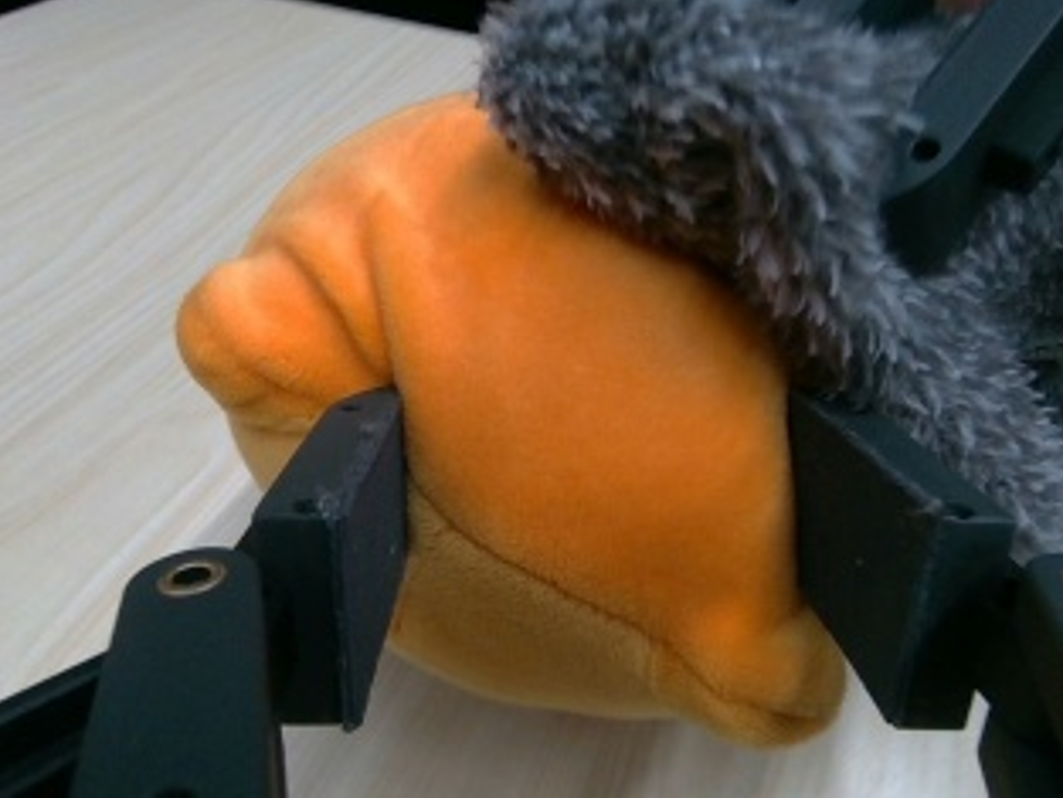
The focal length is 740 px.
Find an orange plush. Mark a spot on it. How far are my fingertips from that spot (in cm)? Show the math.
Where the fingertips would meet: pixel (592, 440), depth ≈ 11.4 cm
Orange plush: pixel (602, 602), depth ≈ 9.2 cm
Ahead = object depth - fingertip depth = 9.2 - 11.4 = -2.2 cm
Right of the fingertips ≈ -0.1 cm
Down from the fingertips ≈ 1.9 cm
Straight-line distance = √(ahead² + right² + down²) = √((-2.2)² + (-0.1)² + 1.9²) = 2.9 cm
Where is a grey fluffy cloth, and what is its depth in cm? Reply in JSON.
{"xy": [701, 110], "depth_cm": 8.3}
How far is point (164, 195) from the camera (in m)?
0.324
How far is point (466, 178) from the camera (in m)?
0.094
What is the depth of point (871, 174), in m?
0.080
